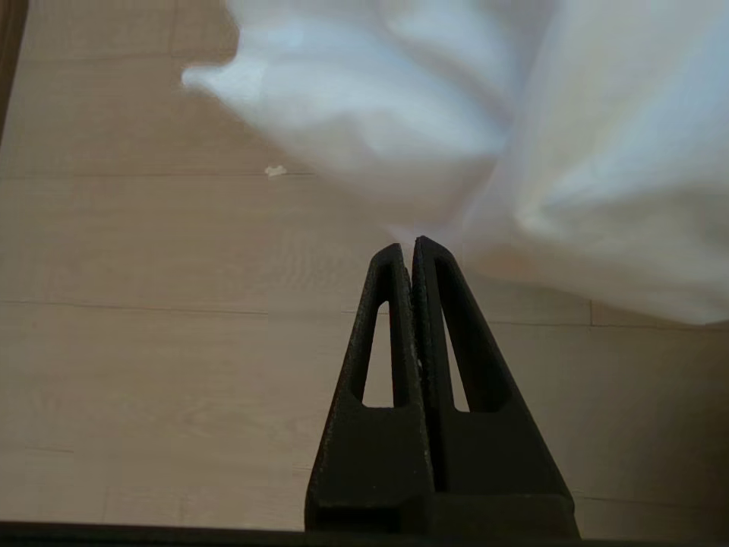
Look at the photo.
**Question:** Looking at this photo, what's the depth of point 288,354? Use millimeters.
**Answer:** That's 639 mm.

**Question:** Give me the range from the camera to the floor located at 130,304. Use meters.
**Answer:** I'd estimate 0.677 m.

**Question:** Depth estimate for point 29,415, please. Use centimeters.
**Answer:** Point 29,415 sits about 66.8 cm away.

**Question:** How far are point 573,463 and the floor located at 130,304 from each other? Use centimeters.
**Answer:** Somewhere around 61.1 cm.

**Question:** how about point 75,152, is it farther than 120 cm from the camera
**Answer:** no

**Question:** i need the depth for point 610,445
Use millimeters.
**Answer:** 600 mm, roughly.

